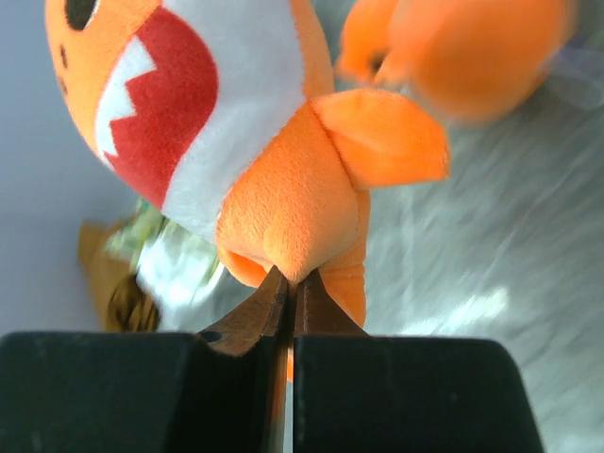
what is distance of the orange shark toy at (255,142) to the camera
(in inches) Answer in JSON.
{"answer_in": 4.8}
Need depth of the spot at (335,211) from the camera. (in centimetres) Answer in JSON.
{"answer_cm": 12.6}
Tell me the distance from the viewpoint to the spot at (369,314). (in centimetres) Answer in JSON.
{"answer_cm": 34.6}
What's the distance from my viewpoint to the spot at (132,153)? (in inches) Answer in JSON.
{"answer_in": 4.7}
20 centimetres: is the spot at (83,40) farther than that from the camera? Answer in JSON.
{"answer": false}
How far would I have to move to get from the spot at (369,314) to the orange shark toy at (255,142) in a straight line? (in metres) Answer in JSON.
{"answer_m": 0.262}
